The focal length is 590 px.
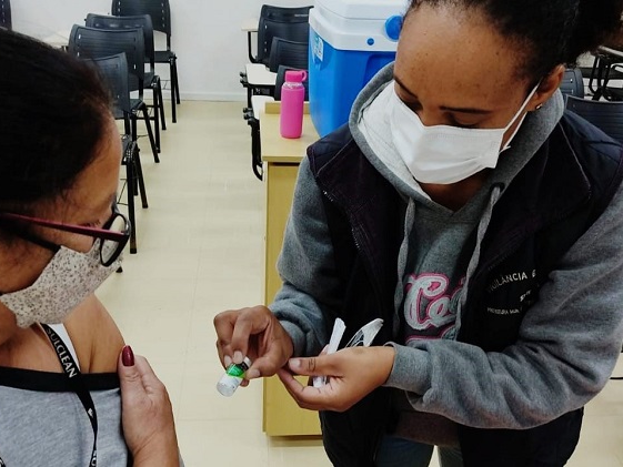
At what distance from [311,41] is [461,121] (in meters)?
1.20

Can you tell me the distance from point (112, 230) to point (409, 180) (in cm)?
45

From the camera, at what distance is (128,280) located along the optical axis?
9.66 ft

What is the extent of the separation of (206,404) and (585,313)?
1626mm

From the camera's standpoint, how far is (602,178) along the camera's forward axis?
83 cm

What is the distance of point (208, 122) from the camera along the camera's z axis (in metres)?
5.37

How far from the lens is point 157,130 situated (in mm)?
4583

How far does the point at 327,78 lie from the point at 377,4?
9.0 inches

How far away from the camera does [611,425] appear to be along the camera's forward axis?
2.29 m

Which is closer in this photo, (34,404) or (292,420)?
(34,404)

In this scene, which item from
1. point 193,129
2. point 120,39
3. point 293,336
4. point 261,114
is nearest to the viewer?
point 293,336

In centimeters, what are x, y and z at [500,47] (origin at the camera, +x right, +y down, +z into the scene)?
(22, -22, 72)

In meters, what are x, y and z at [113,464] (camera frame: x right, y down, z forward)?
(-0.29, 0.34, 0.86)

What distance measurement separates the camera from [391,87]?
3.17ft

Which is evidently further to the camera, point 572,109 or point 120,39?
point 120,39

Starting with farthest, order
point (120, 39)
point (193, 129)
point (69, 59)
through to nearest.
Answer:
point (193, 129)
point (120, 39)
point (69, 59)

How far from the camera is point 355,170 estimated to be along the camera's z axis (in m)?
0.92

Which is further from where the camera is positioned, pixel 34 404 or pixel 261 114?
pixel 261 114

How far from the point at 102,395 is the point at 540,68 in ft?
2.55

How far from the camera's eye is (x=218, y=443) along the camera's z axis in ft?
6.69

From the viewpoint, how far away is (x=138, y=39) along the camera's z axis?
13.6 feet

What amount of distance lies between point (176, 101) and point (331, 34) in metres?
4.45

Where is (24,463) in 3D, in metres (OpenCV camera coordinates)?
(-0.37, 0.30, 0.75)
